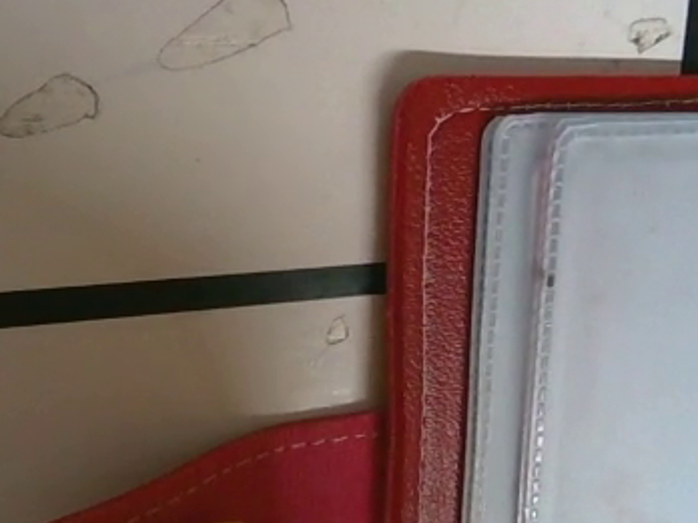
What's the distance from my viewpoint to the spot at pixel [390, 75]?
9.4 centimeters.
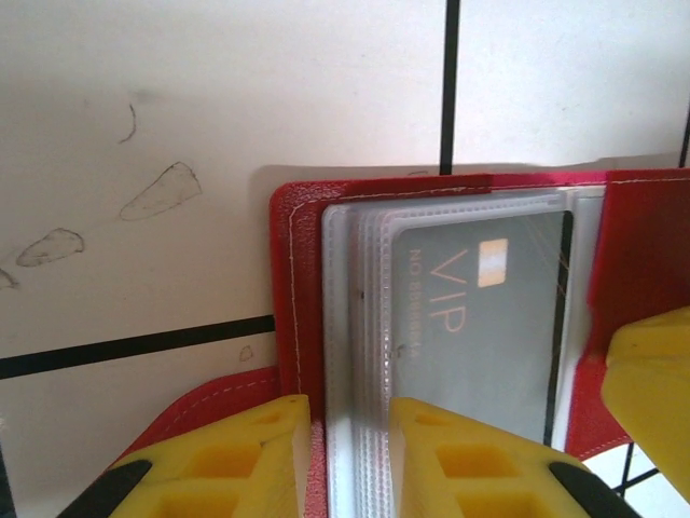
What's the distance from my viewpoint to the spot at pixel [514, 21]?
10.4 centimeters.
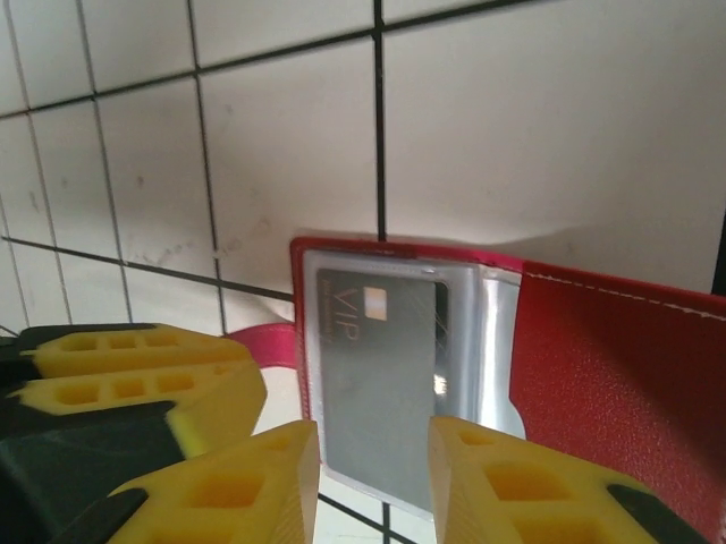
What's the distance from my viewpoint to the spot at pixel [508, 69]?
12.6 centimeters.
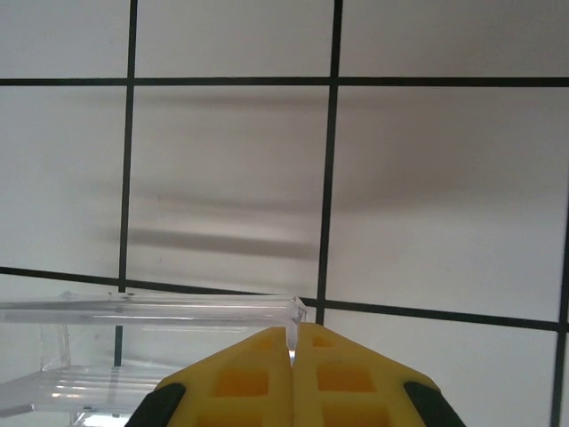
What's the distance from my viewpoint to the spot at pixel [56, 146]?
18.0 centimeters.
